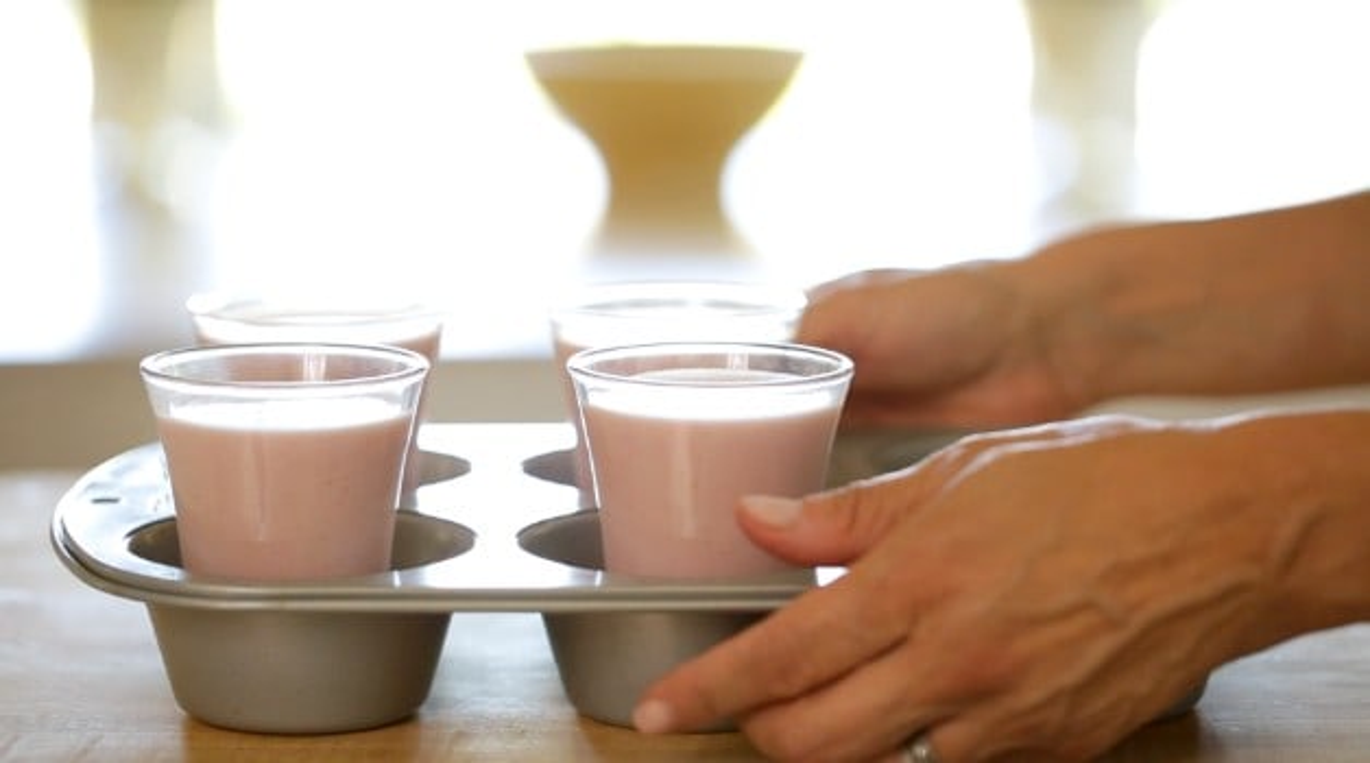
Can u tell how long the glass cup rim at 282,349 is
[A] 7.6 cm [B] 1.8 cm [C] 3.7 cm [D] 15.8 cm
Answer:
[A] 7.6 cm
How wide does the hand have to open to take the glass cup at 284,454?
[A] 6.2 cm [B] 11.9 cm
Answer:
[A] 6.2 cm
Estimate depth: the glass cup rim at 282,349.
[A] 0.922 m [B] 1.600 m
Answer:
[A] 0.922 m
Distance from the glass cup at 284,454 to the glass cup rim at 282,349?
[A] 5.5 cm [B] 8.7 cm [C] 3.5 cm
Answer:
[A] 5.5 cm
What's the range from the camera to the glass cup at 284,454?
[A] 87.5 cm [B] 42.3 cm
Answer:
[A] 87.5 cm
